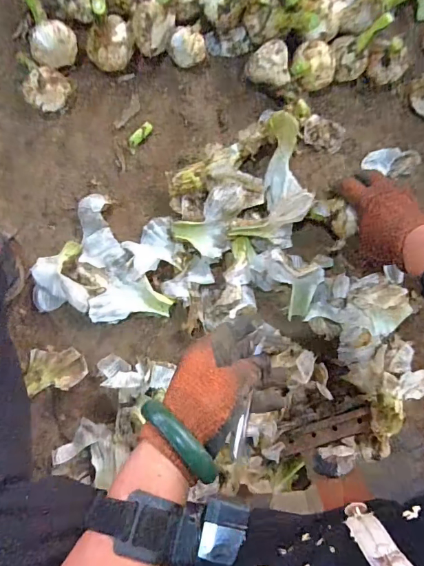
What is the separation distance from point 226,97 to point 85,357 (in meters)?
0.388

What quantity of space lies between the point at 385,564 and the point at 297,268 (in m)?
0.366

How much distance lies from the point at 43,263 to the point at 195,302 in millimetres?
199

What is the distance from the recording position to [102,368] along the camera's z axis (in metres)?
0.542

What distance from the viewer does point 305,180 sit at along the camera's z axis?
508mm

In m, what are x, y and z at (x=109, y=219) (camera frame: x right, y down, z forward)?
(-0.135, -0.083, 0.523)

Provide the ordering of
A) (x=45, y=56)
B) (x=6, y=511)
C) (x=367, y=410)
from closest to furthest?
(x=6, y=511) < (x=45, y=56) < (x=367, y=410)

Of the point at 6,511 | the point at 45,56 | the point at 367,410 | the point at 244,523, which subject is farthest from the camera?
the point at 367,410

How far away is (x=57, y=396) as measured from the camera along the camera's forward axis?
0.549 meters

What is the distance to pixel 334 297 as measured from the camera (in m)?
0.521

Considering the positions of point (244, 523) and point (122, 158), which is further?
point (122, 158)

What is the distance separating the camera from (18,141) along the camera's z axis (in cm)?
51.1

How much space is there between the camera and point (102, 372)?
542 mm

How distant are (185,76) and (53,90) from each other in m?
0.160

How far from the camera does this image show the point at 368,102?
1.677ft

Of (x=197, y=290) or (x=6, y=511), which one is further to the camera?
(x=197, y=290)

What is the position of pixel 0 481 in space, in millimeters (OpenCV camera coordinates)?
(-216, 203, 407)

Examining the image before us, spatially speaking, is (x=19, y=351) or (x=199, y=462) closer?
(x=199, y=462)

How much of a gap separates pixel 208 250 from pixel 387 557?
36.6 centimetres

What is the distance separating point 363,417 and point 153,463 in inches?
13.53

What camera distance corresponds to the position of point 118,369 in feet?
1.779

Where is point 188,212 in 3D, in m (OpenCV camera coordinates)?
(-0.029, -0.090, 0.507)

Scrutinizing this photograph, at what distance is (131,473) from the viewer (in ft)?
0.897
